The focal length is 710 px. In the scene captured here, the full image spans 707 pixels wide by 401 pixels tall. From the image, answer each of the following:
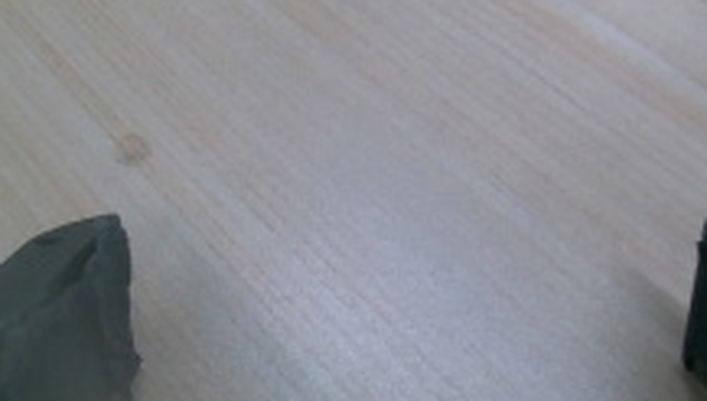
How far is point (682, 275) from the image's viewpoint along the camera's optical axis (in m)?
0.108

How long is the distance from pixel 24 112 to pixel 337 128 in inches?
2.17

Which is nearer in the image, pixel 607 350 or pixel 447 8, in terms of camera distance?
pixel 607 350

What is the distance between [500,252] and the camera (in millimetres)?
110

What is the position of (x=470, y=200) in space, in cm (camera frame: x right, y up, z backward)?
(1.9, 0.0, -11.5)

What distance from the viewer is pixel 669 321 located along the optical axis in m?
0.104

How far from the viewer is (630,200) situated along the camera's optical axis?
11.5cm

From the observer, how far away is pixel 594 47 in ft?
0.429

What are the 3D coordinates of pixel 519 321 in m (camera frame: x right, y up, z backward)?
(0.024, -0.018, -0.104)

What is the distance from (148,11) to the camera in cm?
13.6

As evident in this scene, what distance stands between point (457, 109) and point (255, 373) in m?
0.057

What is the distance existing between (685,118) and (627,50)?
17 mm

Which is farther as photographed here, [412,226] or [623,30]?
[623,30]

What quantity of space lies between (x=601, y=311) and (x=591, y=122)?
3.5cm

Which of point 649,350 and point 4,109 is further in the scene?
point 4,109

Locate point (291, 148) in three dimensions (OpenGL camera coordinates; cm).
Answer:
(-1.0, 0.9, -12.0)

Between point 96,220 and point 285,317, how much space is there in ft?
0.104

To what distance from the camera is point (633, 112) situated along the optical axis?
0.124 metres

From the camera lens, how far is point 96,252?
81mm

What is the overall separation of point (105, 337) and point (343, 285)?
37mm

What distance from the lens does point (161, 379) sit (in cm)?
10.0
